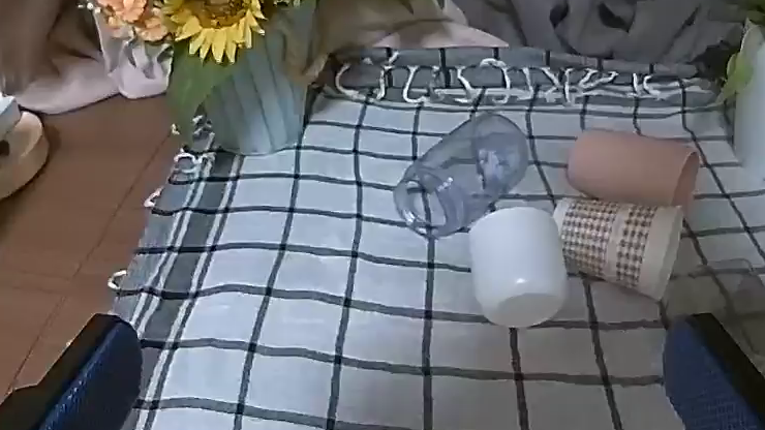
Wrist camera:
- If the aim is to nudge the sunflower vase so it ends up nearer the white cup at [517, 267], should the gripper contact the sunflower vase on its right or left side from the camera's perspective?
A) left
B) right
- A
- Which side of the sunflower vase, left or right, should a spoon go if it must sit between the sunflower vase and the white cup at [517, 267] in the picture?
A) left
B) right
- B
- Were both items moved onto the same ray from the camera without changing their distances, which would be the occluded one, the white cup at [517, 267] or the sunflower vase?
A) the white cup
B) the sunflower vase
- B
- With x increasing rightward, is the step dx from the checked-pattern cup at [618, 244] to the image centre positive?
A) no
B) yes
- A
